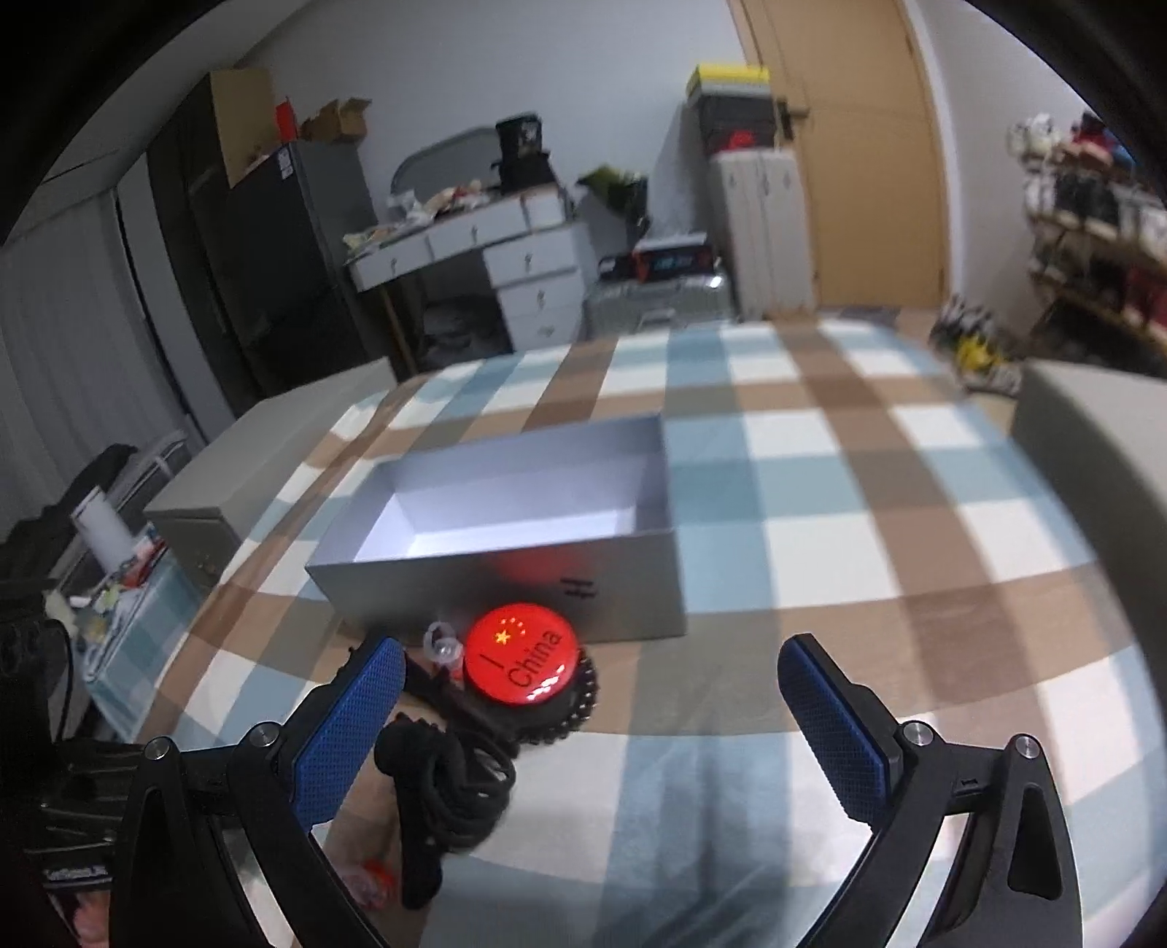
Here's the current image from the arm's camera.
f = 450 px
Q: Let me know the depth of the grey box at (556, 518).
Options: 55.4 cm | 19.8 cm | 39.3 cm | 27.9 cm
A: 27.9 cm
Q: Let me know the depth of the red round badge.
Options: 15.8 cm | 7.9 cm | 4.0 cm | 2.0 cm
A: 15.8 cm
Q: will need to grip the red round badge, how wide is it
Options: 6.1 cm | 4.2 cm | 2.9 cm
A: 4.2 cm
